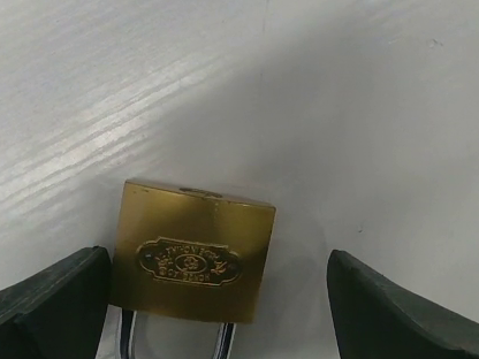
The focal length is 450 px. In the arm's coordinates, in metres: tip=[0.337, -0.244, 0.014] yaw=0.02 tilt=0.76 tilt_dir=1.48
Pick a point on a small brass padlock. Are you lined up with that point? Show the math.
Small brass padlock: pixel (192, 245)
Going straight down, the gripper lands at: (217, 255)
Offset right in the image ≈ -0.008 m
Offset up in the image ≈ 0.005 m
Image right, in the arm's axes = (cos(yaw), sin(yaw)) = (cos(0.02), sin(0.02)) = (1.000, 0.020)
Image up, in the arm's axes = (-sin(yaw), cos(yaw)) = (-0.020, 1.000)
Move = offset right × image right + offset up × image up = -0.008 × (1.000, 0.020) + 0.005 × (-0.020, 1.000) = (-0.008, 0.005) m
Goal = tip + move = (0.337, -0.244) + (-0.008, 0.005) = (0.329, -0.239) m
Distance to move = √((-0.008)² + 0.005²) = 0.009 m
Lined up (within 0.02 m)? 0.009 < 0.02, so yes
